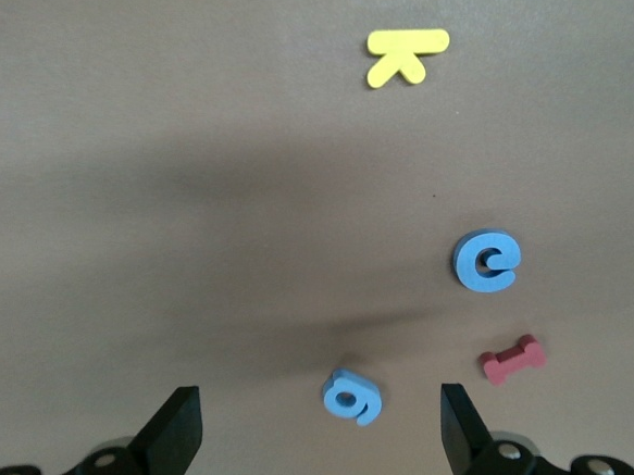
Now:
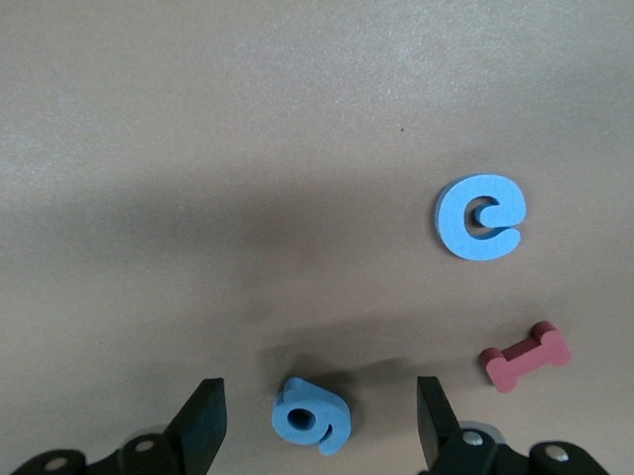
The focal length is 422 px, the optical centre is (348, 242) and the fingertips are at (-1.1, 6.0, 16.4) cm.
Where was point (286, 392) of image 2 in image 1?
[335, 380]
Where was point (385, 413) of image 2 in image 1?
[406, 394]
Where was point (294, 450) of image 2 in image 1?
[336, 420]
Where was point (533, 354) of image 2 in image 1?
[518, 359]
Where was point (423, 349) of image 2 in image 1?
[437, 349]
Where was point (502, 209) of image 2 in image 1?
[504, 257]
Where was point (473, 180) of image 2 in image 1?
[484, 237]
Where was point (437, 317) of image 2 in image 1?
[449, 328]
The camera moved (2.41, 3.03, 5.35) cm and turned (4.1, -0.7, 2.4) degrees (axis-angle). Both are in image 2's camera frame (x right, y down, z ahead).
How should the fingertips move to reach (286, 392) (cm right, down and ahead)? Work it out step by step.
Same point in image 1: (335, 380)
Lens distortion: small
With the camera's turn undone = (335, 380) rotated by (-4.1, 0.7, -2.4) degrees = (346, 415)
Shift in x = 346 - 286 = 60 px
Pixels from centre = 346 - 348 = -2 px
Depth = (focal length * move right - pixels from centre * move ahead) / shift = (422 * 2.41 - (-2) * 5.35) / 60 = (1017.02 - (-10.7)) / 60 = 1027.72 / 60 = 17.1 cm
Right of the camera = (x - centre x) * depth / focal length = (286 - 348) * 17.1 / 422 = -2.5 cm
Down from the camera = (y - centre y) * depth / focal length = (392 - 242) * 17.1 / 422 = 6.1 cm
Offset = (right, down, depth) - fingertips = (-2.5, 6.1, 17.1) - (-1.1, 6.0, 16.4) = (-1.4, 0.1, 0.7) cm
Between the fingers? maybe
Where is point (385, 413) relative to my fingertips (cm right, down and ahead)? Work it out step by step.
Same point in image 1: (406, 394)
Lens distortion: small
With the camera's turn undone = (406, 394) rotated by (-4.1, 0.7, -2.4) degrees = (420, 427)
Shift in x = 420 - 385 = 35 px
Pixels from centre = 420 - 348 = 72 px
Depth = (focal length * move right - pixels from centre * move ahead) / shift = (422 * 2.41 - 72 * 5.35) / 35 = (1017.02 - 385.2) / 35 = 631.82 / 35 = 18.1 cm
Right of the camera = (x - centre x) * depth / focal length = (385 - 348) * 18.1 / 422 = 1.6 cm
Down from the camera = (y - centre y) * depth / focal length = (413 - 242) * 18.1 / 422 = 7.3 cm
Offset = (right, down, depth) - fingertips = (1.6, 7.3, 18.1) - (-1.1, 6.0, 16.4) = (2.7, 1.3, 1.7) cm
Between the fingers? no
